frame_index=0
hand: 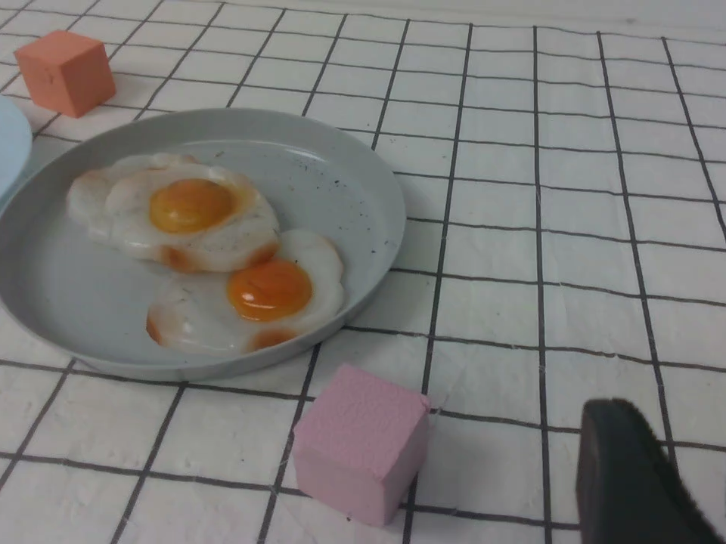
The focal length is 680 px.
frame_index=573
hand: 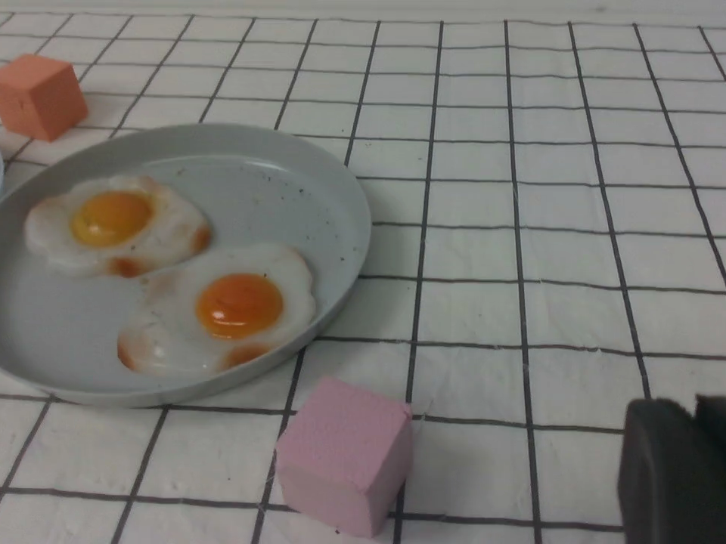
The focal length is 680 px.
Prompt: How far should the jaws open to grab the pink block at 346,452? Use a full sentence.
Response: Measured across, the pink block at 346,452 comes to 4.4 cm.

